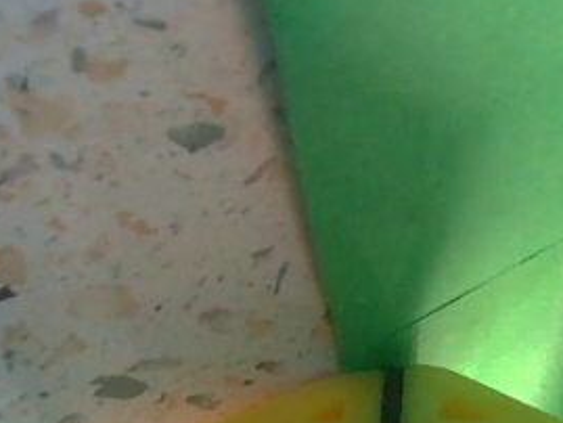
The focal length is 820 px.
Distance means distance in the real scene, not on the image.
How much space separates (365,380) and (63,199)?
0.039m

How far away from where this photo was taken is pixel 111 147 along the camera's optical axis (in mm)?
63

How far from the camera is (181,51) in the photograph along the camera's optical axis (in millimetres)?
60

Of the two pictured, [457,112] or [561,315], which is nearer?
[457,112]

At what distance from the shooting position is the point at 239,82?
0.210 feet

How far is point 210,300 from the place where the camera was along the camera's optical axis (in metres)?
0.077

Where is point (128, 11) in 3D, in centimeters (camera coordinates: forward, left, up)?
(5.7, 1.1, 1.4)

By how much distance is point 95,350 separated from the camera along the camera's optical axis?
7.5 centimetres

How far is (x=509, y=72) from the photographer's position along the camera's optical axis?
0.070m

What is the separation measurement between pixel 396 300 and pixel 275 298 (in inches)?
0.53

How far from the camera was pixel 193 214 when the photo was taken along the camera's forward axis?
0.230ft

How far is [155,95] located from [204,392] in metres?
0.034

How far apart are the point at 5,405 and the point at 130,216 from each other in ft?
0.068

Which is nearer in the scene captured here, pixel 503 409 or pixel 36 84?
pixel 36 84

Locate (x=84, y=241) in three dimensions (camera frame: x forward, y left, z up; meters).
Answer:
(0.068, 0.015, -0.002)

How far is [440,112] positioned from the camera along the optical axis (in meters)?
0.071

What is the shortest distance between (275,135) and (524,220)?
0.031 metres

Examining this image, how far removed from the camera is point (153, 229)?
69mm

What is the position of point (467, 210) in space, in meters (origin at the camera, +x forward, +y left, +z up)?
(0.080, -0.018, 0.000)

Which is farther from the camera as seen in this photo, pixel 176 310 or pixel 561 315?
pixel 561 315

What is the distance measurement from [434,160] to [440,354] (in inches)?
1.12
